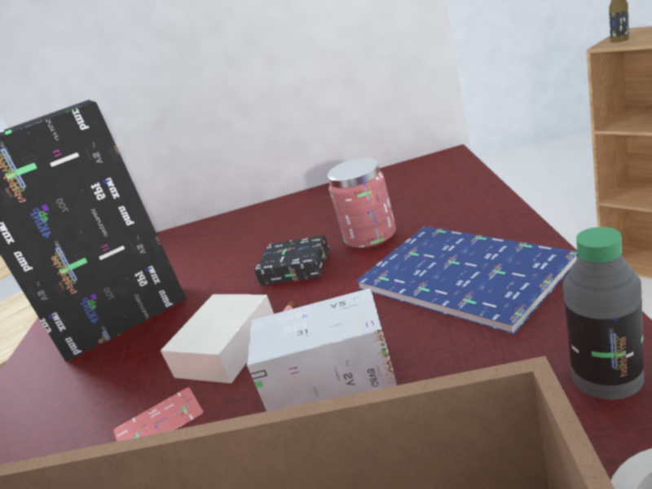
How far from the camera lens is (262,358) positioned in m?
0.503

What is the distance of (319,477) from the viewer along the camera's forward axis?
38.0 centimetres

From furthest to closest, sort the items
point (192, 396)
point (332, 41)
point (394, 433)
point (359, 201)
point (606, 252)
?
point (332, 41) → point (359, 201) → point (192, 396) → point (606, 252) → point (394, 433)

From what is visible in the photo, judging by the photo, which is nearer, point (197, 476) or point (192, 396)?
point (197, 476)

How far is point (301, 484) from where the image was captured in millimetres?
384

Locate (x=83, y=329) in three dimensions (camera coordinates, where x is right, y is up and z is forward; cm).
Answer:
(-31.8, -11.2, 73.8)

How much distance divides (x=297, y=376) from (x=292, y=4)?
2.162 ft

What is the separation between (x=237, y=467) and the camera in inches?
14.85

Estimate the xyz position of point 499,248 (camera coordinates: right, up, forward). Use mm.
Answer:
(207, -5, 671)

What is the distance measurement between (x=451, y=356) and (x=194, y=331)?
28.6 cm

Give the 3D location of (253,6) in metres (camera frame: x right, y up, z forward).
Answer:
(-0.119, 0.389, 0.919)

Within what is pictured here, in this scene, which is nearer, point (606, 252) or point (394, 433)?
point (394, 433)

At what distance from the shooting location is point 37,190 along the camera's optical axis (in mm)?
667

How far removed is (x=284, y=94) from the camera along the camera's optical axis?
984 millimetres

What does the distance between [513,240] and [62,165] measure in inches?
21.95

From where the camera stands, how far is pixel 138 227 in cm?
73.9

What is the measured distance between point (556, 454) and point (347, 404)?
0.124m

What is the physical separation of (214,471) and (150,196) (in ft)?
2.472

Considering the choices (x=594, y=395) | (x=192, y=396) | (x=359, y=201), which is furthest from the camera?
(x=359, y=201)

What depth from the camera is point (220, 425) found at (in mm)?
368

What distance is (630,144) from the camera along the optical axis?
5.879 ft

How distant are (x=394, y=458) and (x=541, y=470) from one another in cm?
9.9
